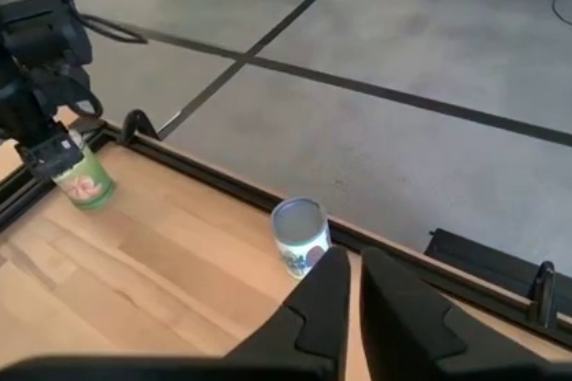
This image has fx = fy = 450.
You're trying to reach the can at 299,219. Move left or right? left
